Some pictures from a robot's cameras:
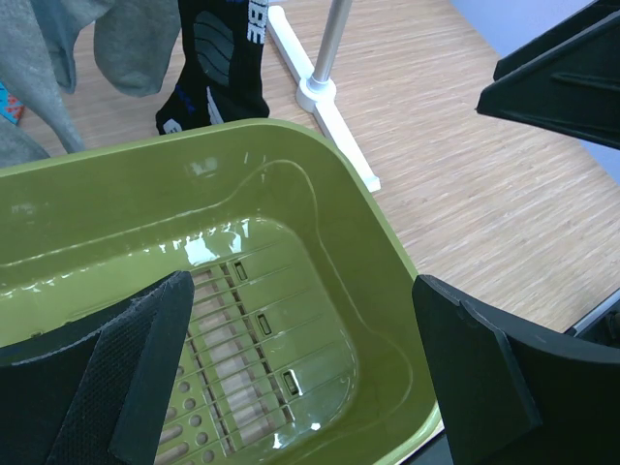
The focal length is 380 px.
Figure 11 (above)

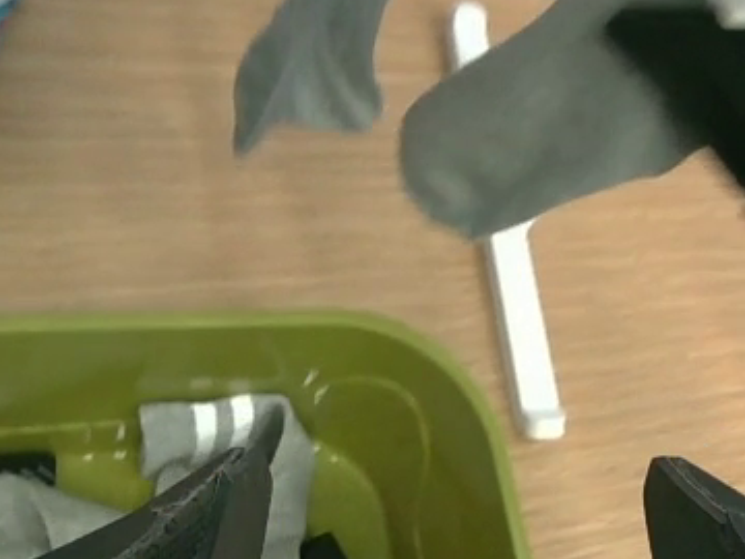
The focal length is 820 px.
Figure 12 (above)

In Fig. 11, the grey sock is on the left.
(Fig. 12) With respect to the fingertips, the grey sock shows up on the right side of the frame.
